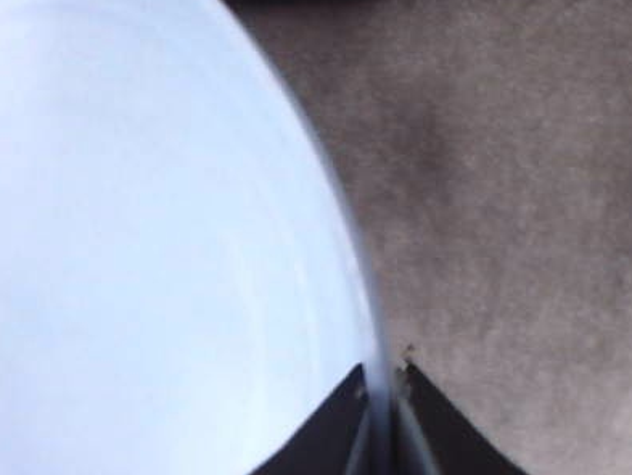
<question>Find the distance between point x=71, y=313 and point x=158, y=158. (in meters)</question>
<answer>0.049 meters</answer>
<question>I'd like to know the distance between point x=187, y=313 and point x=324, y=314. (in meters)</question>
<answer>0.036 meters</answer>
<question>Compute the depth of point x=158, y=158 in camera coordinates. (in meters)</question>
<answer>0.163 meters</answer>
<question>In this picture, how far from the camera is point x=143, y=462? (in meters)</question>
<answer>0.181 meters</answer>
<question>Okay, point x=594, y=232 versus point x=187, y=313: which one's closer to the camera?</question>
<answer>point x=187, y=313</answer>
